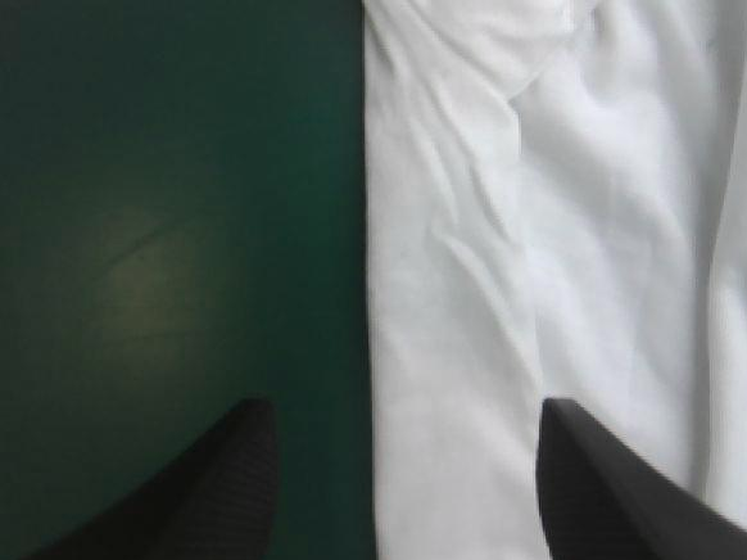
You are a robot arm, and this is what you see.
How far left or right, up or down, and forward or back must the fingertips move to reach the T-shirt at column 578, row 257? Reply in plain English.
Relative to the jaws and in their own frame, the T-shirt at column 578, row 257 is 4.9 cm to the right, 1.2 cm up and 7.1 cm forward.
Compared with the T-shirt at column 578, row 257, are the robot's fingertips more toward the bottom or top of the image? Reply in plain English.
The robot's fingertips are closer to the bottom edge than the T-shirt at column 578, row 257.
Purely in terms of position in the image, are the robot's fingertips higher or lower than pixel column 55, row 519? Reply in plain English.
In the image, the robot's fingertips appear higher than pixel column 55, row 519.
